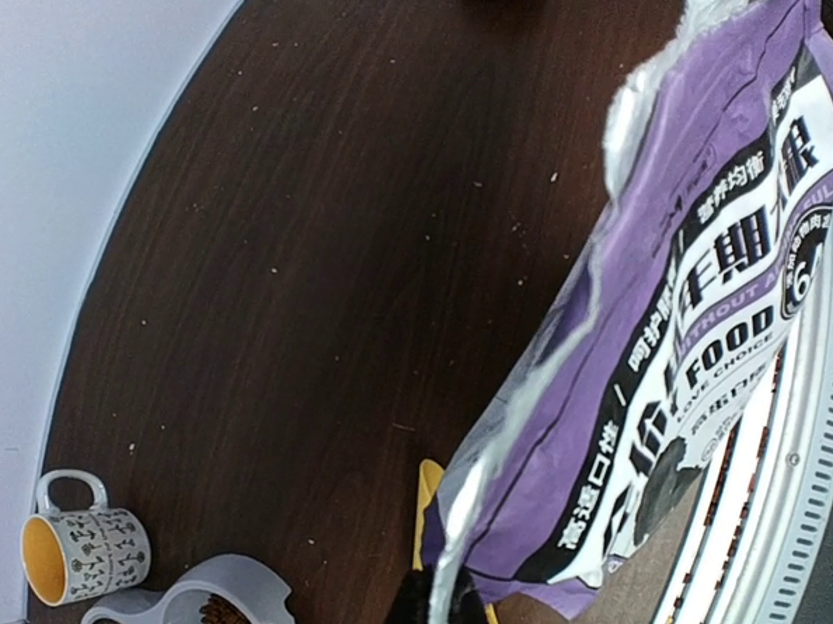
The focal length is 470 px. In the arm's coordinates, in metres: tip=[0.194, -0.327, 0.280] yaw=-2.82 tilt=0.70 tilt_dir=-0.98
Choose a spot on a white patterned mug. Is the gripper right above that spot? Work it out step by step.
White patterned mug: pixel (90, 553)
Going straight down, the gripper lands at: (511, 498)
Gap right in the picture ≈ -0.361 m
Gap up in the picture ≈ -0.077 m
Picture right, in the arm's axes = (cos(yaw), sin(yaw)) = (cos(-2.82), sin(-2.82)) = (-0.949, -0.316)
Picture up, in the arm's axes = (-sin(yaw), cos(yaw)) = (0.316, -0.949)
Move = gap right · picture right + gap up · picture up = -0.361 · (-0.949, -0.316) + (-0.077) · (0.316, -0.949) = (0.318, 0.187) m
New position = tip + move = (0.194, -0.327) + (0.318, 0.187) = (0.512, -0.140) m
Length of the move = √(0.318² + 0.187²) = 0.369 m
Lined up (within 0.02 m)? 0.369 ≥ 0.02, so no
